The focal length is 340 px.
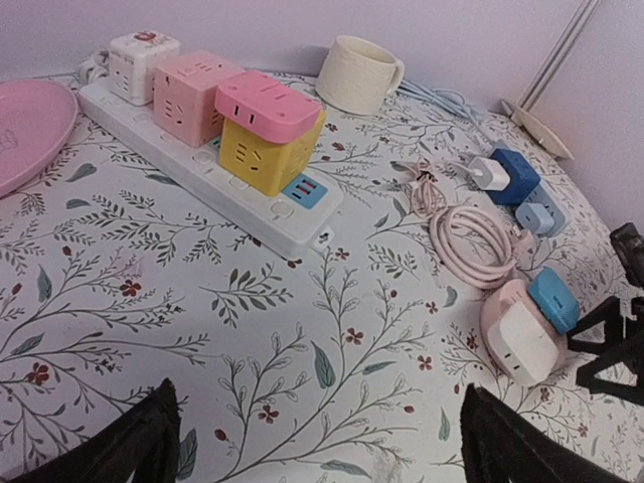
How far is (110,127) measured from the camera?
29.0 centimetres

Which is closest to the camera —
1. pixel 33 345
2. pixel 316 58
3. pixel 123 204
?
pixel 33 345

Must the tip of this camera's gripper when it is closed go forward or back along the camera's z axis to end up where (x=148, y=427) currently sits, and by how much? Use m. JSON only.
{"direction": "back", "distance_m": 0.020}

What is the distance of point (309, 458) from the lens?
183 mm

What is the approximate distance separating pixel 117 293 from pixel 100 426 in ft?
0.304

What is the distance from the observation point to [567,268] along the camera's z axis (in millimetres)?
403

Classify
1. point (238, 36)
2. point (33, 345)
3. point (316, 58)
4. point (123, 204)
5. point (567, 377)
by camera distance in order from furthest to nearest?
point (316, 58) > point (238, 36) > point (567, 377) > point (123, 204) > point (33, 345)

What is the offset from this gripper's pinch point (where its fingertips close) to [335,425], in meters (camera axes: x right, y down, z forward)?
(0.011, 0.071, 0.108)

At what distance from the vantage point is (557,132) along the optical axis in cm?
69.9

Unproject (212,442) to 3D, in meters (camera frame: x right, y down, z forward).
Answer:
(-0.063, 0.122, 0.173)

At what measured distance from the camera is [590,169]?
2.079ft

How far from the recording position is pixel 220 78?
9.86 inches

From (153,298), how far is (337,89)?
1.150 ft

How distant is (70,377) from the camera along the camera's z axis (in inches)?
6.45

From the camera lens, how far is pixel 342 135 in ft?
1.351

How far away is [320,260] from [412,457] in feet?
0.559

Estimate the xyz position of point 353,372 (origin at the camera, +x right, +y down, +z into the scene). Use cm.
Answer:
(2.5, 9.6, 22.9)

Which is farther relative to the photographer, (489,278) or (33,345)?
(489,278)

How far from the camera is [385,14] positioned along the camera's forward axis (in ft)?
1.561

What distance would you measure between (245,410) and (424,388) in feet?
0.437

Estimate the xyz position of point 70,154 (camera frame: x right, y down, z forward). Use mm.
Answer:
(-241, -80, 268)

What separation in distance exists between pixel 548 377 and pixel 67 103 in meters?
0.576

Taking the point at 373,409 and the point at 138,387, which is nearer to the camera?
the point at 138,387

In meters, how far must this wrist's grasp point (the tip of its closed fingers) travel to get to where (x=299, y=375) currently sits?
0.130

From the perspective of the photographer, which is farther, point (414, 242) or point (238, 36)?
point (238, 36)

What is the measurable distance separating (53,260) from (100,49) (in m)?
0.332

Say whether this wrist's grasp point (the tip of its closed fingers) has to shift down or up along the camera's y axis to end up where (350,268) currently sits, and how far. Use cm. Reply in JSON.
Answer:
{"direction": "up", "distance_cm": 2.6}
